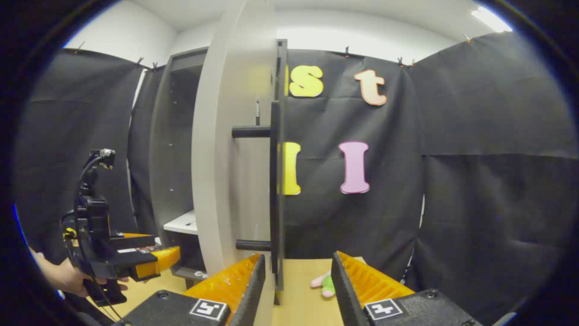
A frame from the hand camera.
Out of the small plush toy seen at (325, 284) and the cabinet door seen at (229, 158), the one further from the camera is the small plush toy.
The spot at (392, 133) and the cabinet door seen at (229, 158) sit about 105.8 centimeters from each other.
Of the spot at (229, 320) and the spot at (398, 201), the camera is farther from the spot at (398, 201).
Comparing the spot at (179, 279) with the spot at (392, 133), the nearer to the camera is the spot at (179, 279).
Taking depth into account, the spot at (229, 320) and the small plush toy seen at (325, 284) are 65.7 centimeters apart.
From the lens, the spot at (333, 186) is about 99.5 centimeters away.
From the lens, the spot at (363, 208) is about 96.4 centimeters away.
